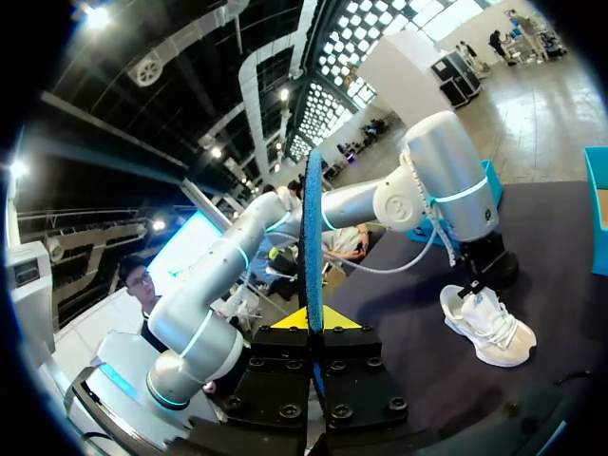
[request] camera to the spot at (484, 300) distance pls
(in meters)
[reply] 0.24m.
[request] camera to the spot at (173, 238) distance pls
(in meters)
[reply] 1.49m.
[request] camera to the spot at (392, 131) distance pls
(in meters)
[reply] 6.23m.
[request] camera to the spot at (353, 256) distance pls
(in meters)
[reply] 1.54m.
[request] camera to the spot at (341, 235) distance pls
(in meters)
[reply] 1.66m.
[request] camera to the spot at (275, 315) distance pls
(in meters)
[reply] 3.54m.
